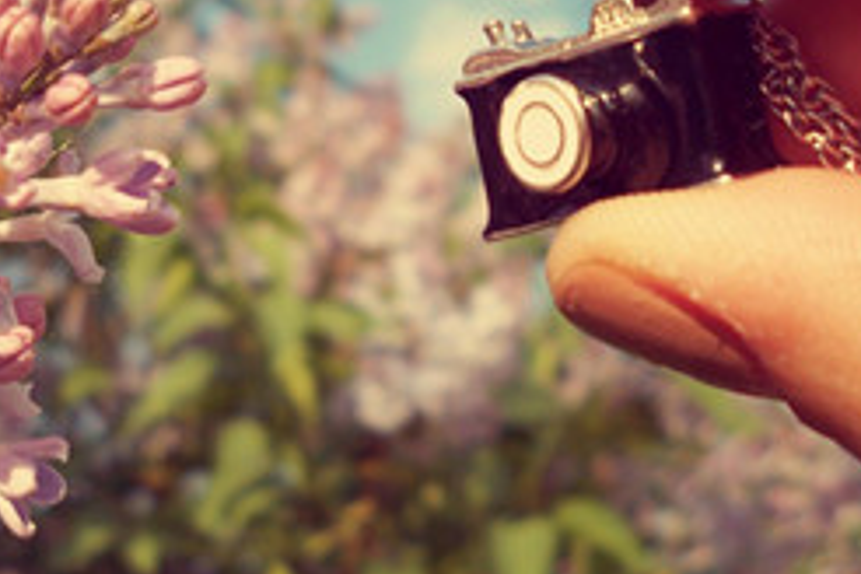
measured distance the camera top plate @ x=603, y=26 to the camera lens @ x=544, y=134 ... 10mm
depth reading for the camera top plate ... 160mm
